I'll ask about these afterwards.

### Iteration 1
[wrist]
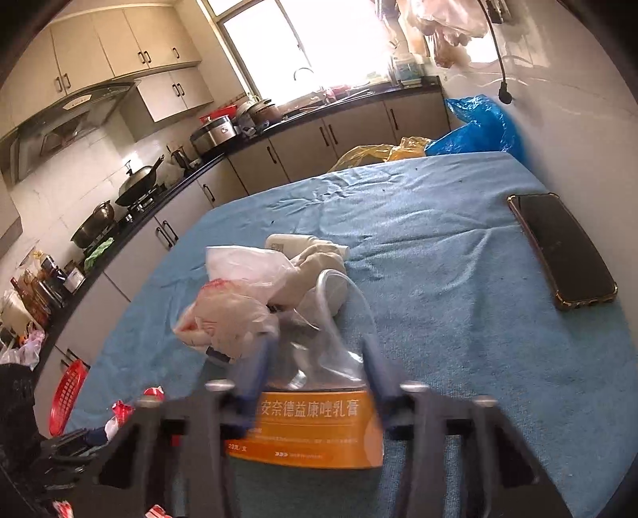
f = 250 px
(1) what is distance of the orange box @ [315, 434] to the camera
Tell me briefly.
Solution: 11.2 cm from the camera.

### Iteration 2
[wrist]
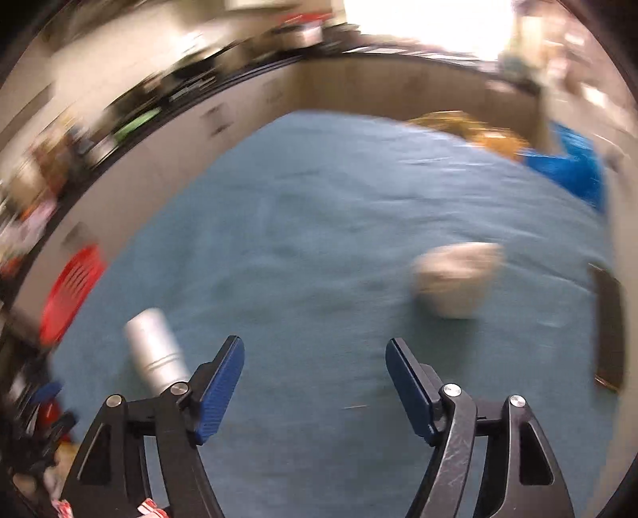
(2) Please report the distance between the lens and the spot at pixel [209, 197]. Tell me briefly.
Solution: The depth is 32.7 cm.
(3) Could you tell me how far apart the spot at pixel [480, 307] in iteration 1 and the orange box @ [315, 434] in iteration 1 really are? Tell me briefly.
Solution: Roughly 14.4 cm in a straight line.

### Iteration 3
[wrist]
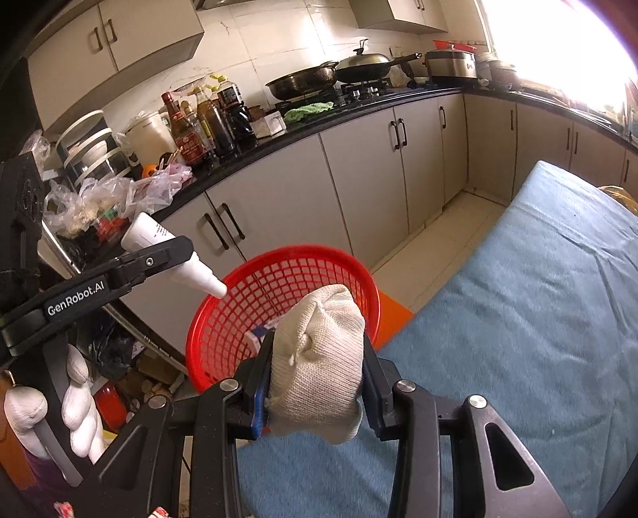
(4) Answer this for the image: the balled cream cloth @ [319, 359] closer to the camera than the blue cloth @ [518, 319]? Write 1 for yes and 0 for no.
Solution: 1
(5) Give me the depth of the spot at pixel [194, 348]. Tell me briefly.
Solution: Around 23.6 cm.
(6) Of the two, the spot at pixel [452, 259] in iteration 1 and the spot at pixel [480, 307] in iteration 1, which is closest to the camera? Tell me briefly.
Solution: The spot at pixel [480, 307] in iteration 1 is closest.
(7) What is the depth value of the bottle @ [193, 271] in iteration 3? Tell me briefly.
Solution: It's about 17.1 cm away.
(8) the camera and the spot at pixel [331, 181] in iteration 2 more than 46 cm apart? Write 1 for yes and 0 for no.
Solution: 0
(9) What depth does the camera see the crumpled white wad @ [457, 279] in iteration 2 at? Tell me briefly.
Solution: Its depth is about 16.0 cm.
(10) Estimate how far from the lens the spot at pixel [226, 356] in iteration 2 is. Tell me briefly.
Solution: It's 9.6 cm away.
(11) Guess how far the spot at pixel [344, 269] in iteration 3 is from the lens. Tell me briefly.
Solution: It's roughly 26.8 cm from the lens.
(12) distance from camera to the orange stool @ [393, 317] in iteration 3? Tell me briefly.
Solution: Somewhere near 40.4 cm.
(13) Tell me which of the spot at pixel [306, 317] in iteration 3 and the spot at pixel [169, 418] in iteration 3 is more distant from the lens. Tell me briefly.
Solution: The spot at pixel [306, 317] in iteration 3 is the more distant one.
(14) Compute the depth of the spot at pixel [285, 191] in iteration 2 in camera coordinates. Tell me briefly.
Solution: 30.3 cm.
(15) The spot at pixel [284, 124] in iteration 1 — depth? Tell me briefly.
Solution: Looks like 129.8 cm.
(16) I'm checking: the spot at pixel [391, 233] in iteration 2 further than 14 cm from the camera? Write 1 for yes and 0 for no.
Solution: 1
